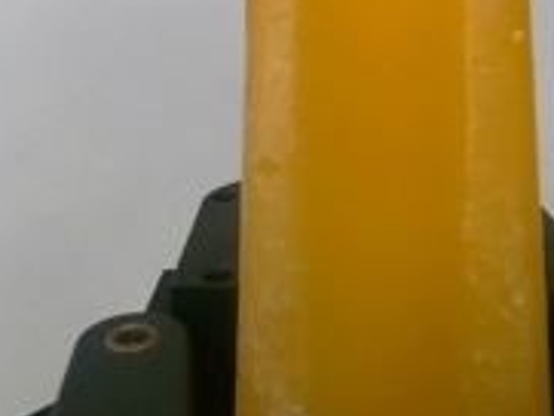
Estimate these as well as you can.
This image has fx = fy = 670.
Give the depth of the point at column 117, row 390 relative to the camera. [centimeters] 6.8 cm
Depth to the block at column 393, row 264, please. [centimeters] 7.1 cm
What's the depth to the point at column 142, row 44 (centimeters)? 25.4 cm
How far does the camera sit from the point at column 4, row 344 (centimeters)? 21.2 cm
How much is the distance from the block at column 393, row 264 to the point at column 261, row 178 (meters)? 0.018 m
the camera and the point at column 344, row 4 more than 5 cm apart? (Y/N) Y
